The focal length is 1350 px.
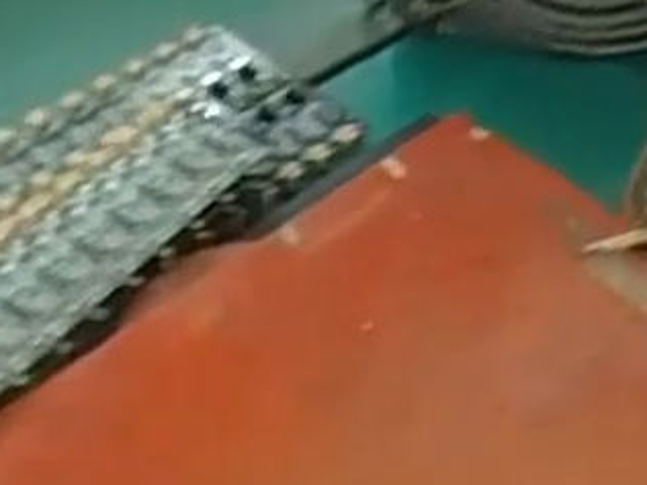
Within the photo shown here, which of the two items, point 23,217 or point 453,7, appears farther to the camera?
point 453,7

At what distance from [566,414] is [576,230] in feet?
0.23

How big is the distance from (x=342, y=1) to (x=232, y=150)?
352mm

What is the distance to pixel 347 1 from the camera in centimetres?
80.0

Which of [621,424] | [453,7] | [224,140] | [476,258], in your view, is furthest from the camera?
[453,7]

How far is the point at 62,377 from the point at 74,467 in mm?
29

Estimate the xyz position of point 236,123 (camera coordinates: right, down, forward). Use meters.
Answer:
(-0.031, -0.043, 0.492)

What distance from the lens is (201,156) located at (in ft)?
1.53

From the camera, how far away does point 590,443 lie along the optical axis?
0.39 m

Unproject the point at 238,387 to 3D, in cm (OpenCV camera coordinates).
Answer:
(-2.4, 4.1, 39.6)

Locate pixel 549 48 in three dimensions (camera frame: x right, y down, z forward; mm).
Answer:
(92, -79, 540)

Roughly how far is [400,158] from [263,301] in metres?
0.07

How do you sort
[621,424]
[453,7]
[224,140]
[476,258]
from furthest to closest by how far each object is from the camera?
[453,7], [224,140], [476,258], [621,424]

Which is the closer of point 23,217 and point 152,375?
point 152,375

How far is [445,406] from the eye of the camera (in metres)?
0.40

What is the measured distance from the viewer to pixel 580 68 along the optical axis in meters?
0.54

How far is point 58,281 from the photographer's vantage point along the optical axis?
42.1cm

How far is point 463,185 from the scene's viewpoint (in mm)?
453

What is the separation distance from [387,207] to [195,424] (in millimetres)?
99

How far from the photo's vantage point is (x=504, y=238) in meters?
0.44

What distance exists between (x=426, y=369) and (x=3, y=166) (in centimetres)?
17.5

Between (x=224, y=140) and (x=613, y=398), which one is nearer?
(x=613, y=398)

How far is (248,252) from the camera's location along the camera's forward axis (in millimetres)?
434
